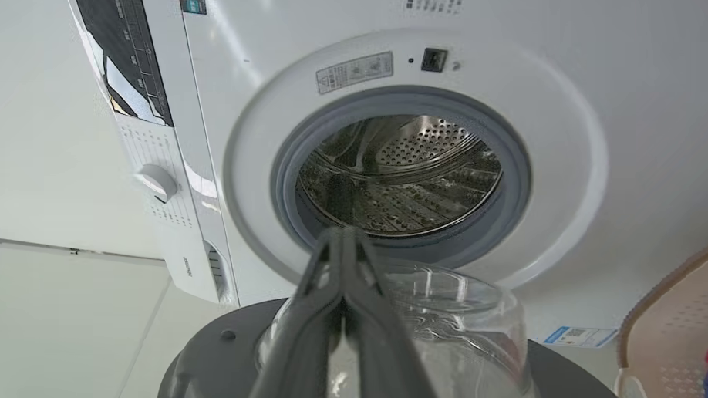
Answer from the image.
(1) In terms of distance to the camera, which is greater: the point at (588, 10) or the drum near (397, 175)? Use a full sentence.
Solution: Measured from the camera, the farther of the point at (588, 10) and the drum near (397, 175) is the drum near (397, 175).
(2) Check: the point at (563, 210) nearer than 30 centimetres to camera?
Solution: no
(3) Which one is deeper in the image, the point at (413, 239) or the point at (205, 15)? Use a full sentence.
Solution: Of the point at (205, 15) and the point at (413, 239), the more distant from the viewpoint is the point at (413, 239).
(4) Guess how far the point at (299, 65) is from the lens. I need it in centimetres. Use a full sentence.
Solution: From where the picture was taken, the point at (299, 65) is about 38.8 centimetres away.
